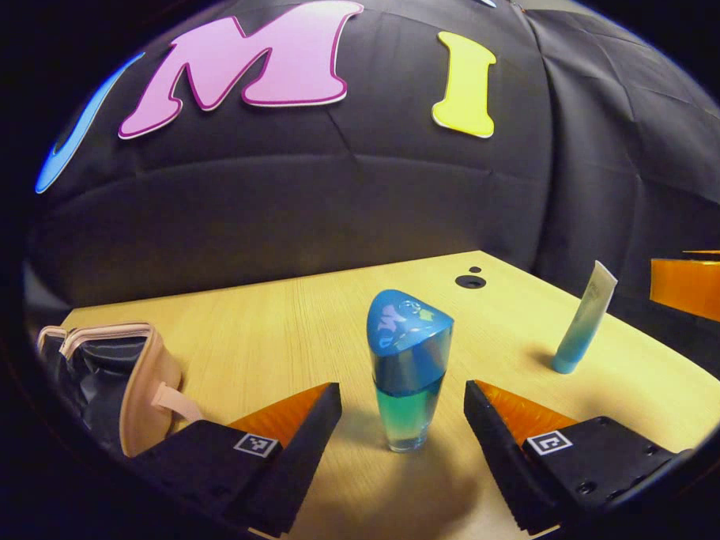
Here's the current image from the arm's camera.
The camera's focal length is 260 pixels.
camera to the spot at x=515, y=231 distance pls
about 52 centimetres
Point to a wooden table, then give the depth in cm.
x=276, y=331, 31 centimetres
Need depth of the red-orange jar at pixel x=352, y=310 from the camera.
can't see any red-orange jar
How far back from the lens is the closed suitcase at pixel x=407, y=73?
no closed suitcase in view
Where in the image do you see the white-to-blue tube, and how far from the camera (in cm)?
x=586, y=319, 16 centimetres
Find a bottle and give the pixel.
x=407, y=369
